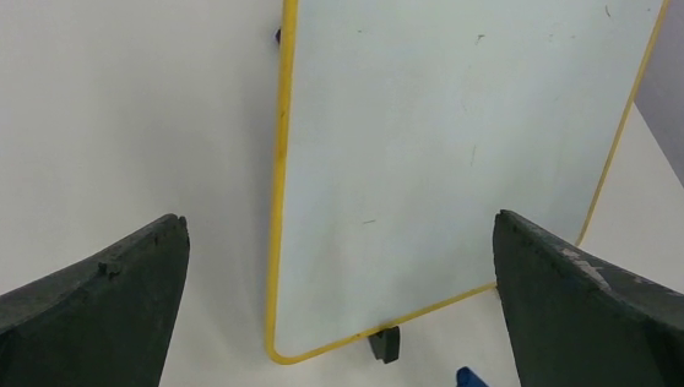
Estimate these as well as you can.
Operator: depth from camera for the spot at (660,191)
Report lengths in centimeters.
Robot: 69.0 centimeters
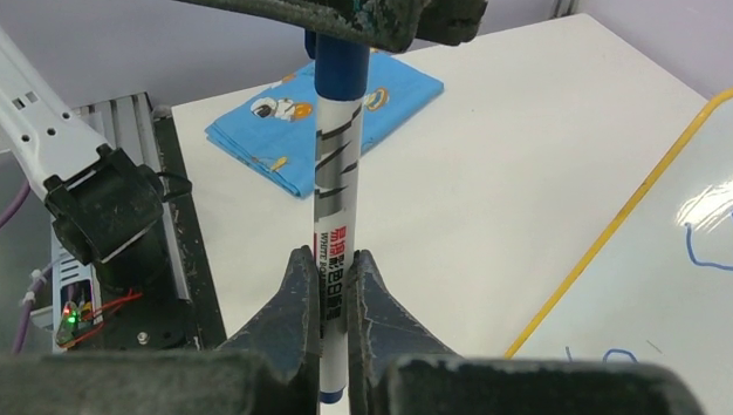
Operator: depth from camera for the spot at (650,242)
Report lengths in centimeters.
Robot: 35.1 centimeters
